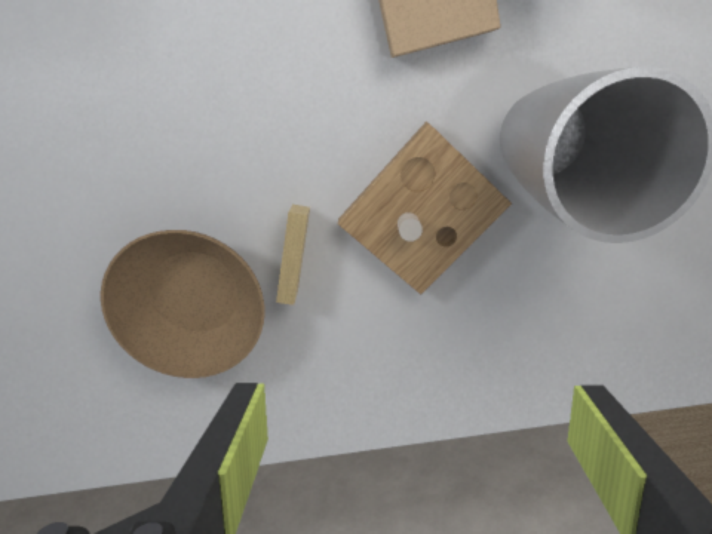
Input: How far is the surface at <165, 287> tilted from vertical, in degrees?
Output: 90 deg
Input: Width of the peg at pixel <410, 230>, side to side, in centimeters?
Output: 1.4 cm
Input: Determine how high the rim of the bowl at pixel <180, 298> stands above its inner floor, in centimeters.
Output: 2.6 cm
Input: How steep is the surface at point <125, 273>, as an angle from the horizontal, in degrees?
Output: 51 deg
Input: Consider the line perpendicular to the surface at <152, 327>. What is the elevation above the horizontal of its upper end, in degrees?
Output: 48 deg
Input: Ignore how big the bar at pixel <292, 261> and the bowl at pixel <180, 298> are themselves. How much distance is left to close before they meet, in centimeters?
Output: 0.8 cm
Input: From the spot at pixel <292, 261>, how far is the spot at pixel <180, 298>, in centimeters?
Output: 9.1 cm
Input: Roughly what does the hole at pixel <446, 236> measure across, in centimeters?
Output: 1.4 cm
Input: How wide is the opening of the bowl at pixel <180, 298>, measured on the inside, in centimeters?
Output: 10.0 cm
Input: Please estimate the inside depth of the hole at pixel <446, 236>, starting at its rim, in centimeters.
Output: 0.9 cm
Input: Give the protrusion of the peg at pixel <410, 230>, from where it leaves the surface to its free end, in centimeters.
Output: 1.6 cm
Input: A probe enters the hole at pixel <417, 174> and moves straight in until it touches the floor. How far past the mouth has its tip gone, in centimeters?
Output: 0.4 cm
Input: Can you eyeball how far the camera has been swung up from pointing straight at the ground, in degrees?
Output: 19 deg
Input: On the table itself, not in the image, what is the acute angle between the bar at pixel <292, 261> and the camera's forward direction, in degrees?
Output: 9 deg
